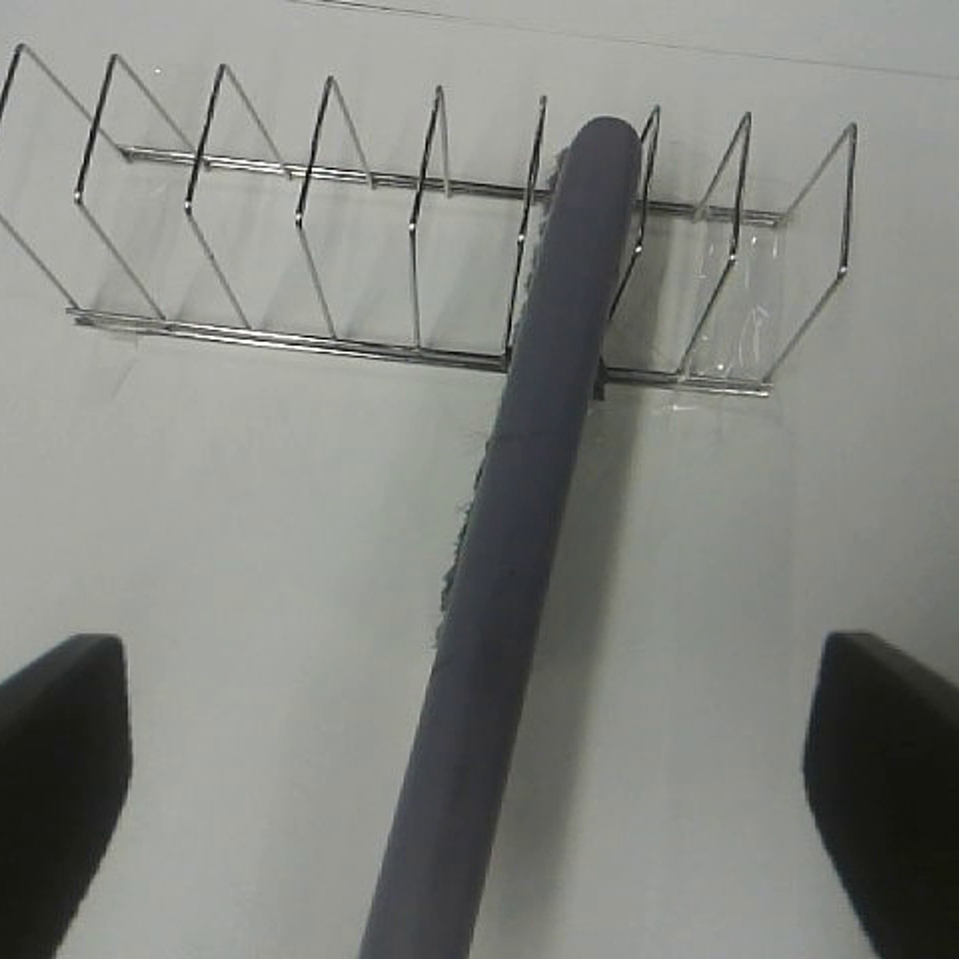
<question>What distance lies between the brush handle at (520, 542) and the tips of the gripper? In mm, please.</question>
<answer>173</answer>
